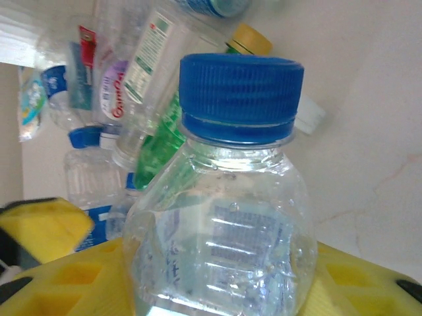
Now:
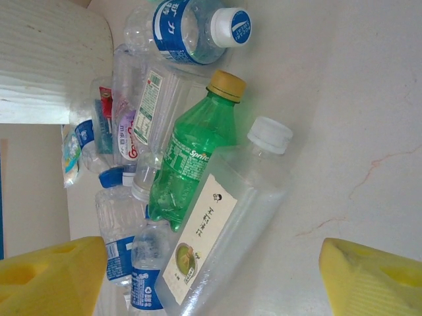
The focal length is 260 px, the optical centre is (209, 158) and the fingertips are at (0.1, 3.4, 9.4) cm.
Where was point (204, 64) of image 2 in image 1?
[221, 15]
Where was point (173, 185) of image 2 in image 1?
[169, 153]
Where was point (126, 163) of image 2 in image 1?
[107, 122]
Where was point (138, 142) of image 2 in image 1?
[128, 99]
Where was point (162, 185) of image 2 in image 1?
[156, 152]
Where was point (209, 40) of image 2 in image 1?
out of view
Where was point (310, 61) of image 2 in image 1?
[354, 31]
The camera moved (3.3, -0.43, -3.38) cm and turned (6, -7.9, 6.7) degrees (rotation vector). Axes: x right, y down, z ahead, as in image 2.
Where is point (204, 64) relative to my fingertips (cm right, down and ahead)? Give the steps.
Same point in image 1: (221, 15)
Lens distortion: small
Without the rotation = (221, 15) rotated by (-6, 7.9, -6.7) degrees = (241, 45)
Shift in x = 241 - 204 = 37 px
Pixels from centre = 241 - 209 = 32 px
Depth = (focal length * move right - pixels from centre * move ahead) / shift = (260 * 3.3 - 32 * (-3.38)) / 37 = (858 - (-108.16)) / 37 = 966.16 / 37 = 26.1 cm
Right of the camera = (x - centre x) * depth / focal length = (204 - 209) * 26.1 / 260 = -0.5 cm
Down from the camera = (y - centre y) * depth / focal length = (64 - 158) * 26.1 / 260 = -9.4 cm
From the fingertips = (right, down, depth) - fingertips = (-0.5, -9.4, 26.1) - (0.1, 3.4, 9.4) = (-0.6, -12.8, 16.7) cm
Is that point where the fingertips would close? no
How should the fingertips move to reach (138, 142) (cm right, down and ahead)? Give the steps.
Same point in image 1: (128, 99)
Lens distortion: small
Without the rotation = (128, 99) rotated by (-6, 7.9, -6.7) degrees = (162, 136)
Shift in x = 162 - 138 = 24 px
Pixels from centre = 162 - 209 = -47 px
Depth = (focal length * move right - pixels from centre * move ahead) / shift = (260 * 3.3 - (-47) * (-3.38)) / 24 = (858 - 158.86) / 24 = 699.14 / 24 = 29.1 cm
Right of the camera = (x - centre x) * depth / focal length = (138 - 209) * 29.1 / 260 = -7.9 cm
Down from the camera = (y - centre y) * depth / focal length = (142 - 158) * 29.1 / 260 = -1.8 cm
From the fingertips = (right, down, depth) - fingertips = (-7.9, -1.8, 29.1) - (0.1, 3.4, 9.4) = (-8.0, -5.2, 19.7) cm
Is that point where the fingertips would close? no
